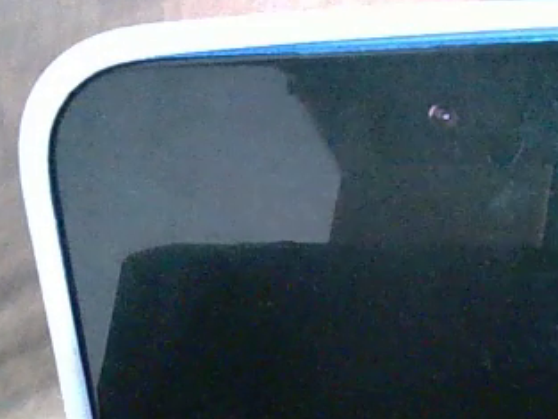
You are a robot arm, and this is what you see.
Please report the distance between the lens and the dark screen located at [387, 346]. Approx. 2.9 inches
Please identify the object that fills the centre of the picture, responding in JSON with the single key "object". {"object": "device with a dark, glossy screen"}
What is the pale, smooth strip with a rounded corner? The device's white frame or case
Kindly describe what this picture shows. The picture shows a close view of the rounded corner of a device with a dark, reflective screen and a white border, resting on a brownish-grey surface.
